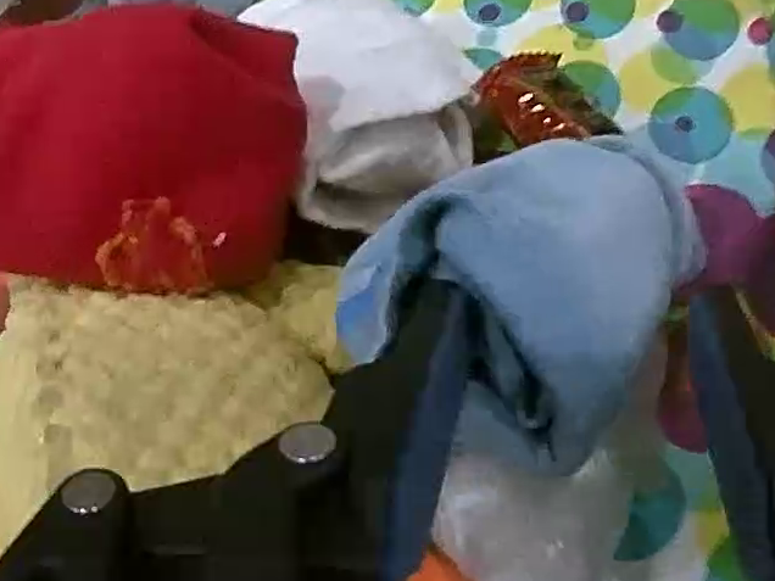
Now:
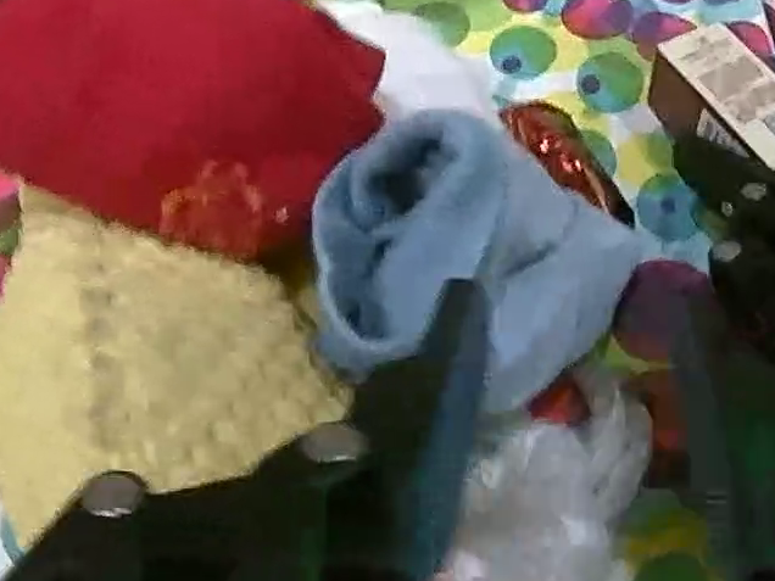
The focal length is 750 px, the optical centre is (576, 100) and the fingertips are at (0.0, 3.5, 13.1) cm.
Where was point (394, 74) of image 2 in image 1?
[327, 59]
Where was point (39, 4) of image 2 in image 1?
out of view
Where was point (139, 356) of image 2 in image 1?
[86, 419]
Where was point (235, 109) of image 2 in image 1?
[138, 143]
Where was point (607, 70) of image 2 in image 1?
out of view
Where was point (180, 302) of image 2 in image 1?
[130, 354]
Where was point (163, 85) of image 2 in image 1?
[69, 138]
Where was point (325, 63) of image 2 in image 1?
[220, 72]
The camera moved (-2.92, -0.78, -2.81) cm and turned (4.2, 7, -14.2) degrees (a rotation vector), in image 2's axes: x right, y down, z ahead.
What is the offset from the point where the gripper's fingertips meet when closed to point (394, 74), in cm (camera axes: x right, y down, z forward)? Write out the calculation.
Match in image 1: (327, 59)
Lens distortion: small
Without the rotation = (327, 59) rotated by (-4.2, -7, 14.2) degrees = (235, 39)
Disparity in x = 235 - 394 = -159 px
Pixels from centre = 235 - 576 = -341 px
Depth = (focal length * move right - pixels from centre * move ahead) / disparity = (750 * (-2.92) - (-341) * (-2.81)) / (-159) = (-2190 - 958.21) / (-159) = -3148.21 / (-159) = 19.8 cm
Right of the camera = (x - centre x) * depth / focal length = (394 - 576) * 19.8 / 750 = -4.8 cm
Down from the camera = (y - centre y) * depth / focal length = (74 - 100) * 19.8 / 750 = -0.7 cm
From the fingertips = (right, down, depth) - fingertips = (-4.8, -0.7, 19.8) - (0.0, 3.5, 13.1) = (-4.8, -4.2, 6.7) cm
Between the fingers? no
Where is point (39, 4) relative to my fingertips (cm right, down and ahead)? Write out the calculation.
Match in image 1: out of view, so can't triangulate
Estimated depth: about 14.3 cm
Right of the camera: about -12.7 cm
Down from the camera: about -2.3 cm
From the fingertips = (right, down, depth) - fingertips = (-12.7, -2.3, 14.3) - (0.0, 3.5, 13.1) = (-12.7, -5.8, 1.2) cm
Between the fingers? no
